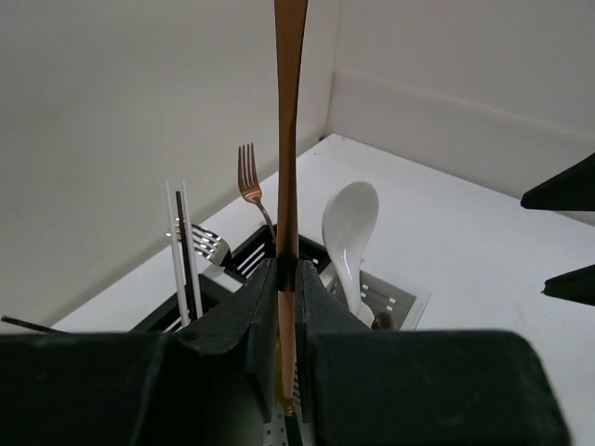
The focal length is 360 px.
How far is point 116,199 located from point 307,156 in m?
0.419

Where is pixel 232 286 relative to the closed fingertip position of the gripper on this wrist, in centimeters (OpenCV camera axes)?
(-5.5, 3.7, 18.2)

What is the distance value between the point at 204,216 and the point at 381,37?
475 mm

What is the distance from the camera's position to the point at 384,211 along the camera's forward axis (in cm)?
64.1

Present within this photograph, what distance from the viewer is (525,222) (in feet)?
2.125

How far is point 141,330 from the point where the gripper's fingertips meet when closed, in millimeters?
189

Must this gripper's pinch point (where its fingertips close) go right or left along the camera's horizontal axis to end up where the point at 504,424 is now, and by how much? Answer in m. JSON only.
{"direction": "right", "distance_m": 0.022}

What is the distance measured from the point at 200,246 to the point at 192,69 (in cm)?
26.1

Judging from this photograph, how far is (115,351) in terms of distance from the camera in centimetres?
3.3

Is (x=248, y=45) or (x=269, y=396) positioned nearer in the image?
(x=269, y=396)

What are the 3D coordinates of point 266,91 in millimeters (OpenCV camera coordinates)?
(-56, -228, 605)

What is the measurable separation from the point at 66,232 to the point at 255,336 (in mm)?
414

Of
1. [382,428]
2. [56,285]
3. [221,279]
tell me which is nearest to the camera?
[382,428]

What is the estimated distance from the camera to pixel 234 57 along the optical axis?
0.510m

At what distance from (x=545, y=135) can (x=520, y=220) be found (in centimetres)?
15.3

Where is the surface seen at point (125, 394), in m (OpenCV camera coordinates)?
(-0.015, 0.014, 0.030)

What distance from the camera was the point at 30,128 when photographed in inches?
12.91

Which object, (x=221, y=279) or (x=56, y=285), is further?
(x=56, y=285)

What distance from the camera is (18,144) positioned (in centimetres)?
32.5

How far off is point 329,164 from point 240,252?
0.434 meters

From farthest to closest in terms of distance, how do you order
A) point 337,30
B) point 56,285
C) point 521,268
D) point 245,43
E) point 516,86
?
point 337,30
point 516,86
point 521,268
point 245,43
point 56,285

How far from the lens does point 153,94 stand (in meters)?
0.424

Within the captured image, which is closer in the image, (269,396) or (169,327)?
(269,396)

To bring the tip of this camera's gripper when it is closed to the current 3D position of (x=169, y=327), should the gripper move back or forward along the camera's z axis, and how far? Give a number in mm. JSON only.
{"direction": "forward", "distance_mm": 155}

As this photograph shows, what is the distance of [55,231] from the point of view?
1.280 ft

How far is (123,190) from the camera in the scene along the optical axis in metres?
0.444

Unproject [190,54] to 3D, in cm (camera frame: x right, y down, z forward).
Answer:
(-13.5, -21.4, 44.4)
